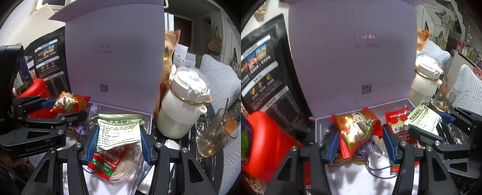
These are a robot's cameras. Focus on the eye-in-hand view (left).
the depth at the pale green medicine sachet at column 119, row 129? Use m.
The pale green medicine sachet at column 119, row 129 sits 0.104 m from the camera.

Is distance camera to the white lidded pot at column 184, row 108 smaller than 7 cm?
no

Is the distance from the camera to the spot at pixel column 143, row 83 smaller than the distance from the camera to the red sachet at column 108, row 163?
no

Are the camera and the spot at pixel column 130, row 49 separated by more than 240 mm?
no

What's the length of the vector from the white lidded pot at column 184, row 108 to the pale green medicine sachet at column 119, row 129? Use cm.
A straight line from the white lidded pot at column 184, row 108 to the pale green medicine sachet at column 119, row 129 would be 11.6 cm long.

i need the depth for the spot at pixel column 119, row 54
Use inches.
From where the picture was taken, the spot at pixel column 119, row 54 is about 5.8 in away.

